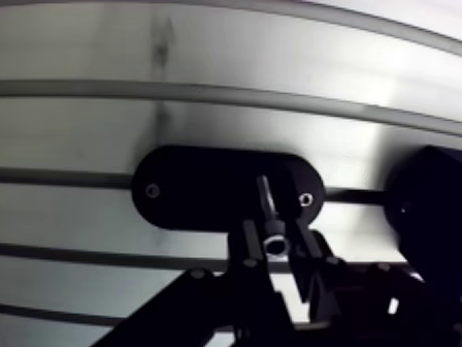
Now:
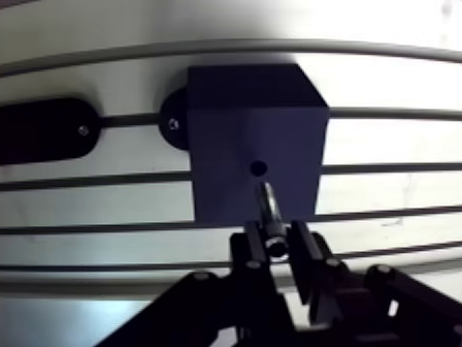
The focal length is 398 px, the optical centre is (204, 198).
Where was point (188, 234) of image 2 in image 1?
hidden
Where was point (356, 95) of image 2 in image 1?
out of view
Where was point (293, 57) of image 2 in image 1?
out of view
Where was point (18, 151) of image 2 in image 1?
[212, 213]
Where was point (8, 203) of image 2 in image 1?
[142, 285]
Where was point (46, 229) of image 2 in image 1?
hidden
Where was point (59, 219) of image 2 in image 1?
hidden
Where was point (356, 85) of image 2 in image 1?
out of view
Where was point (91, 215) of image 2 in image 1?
hidden
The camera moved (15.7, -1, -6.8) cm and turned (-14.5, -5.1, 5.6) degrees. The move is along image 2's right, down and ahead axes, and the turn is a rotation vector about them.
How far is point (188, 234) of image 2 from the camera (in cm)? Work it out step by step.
In image 1: hidden, so can't triangulate
Depth ≈ 34.1 cm
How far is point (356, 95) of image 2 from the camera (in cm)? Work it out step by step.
In image 1: out of view, so can't triangulate
Depth ≈ 26.4 cm
